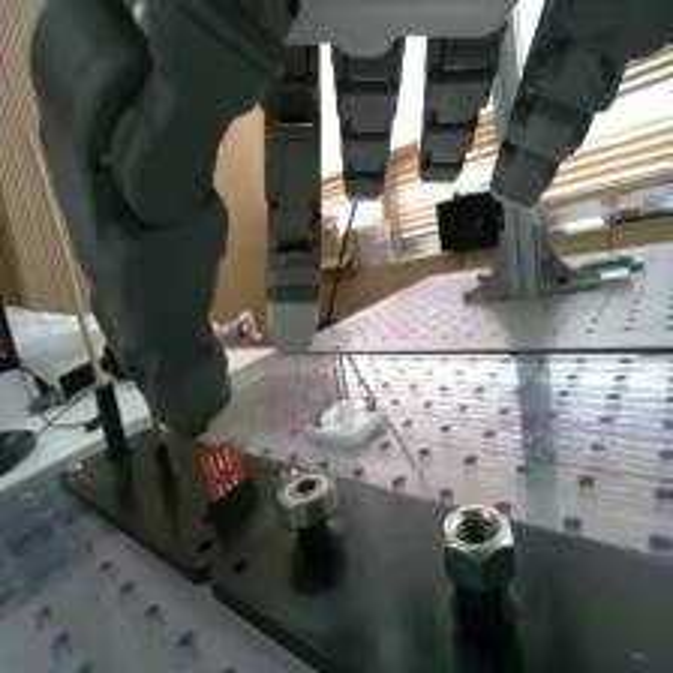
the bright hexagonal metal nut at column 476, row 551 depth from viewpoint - 108 millimetres
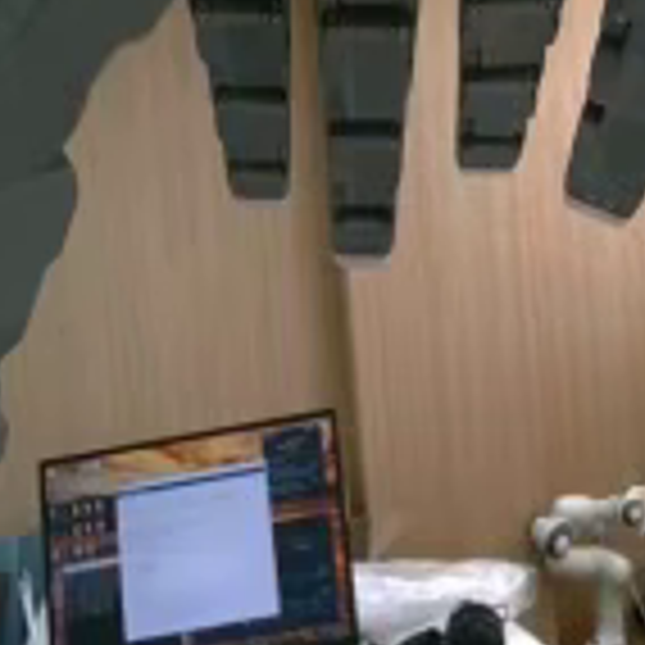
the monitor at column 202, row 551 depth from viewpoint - 1080 millimetres
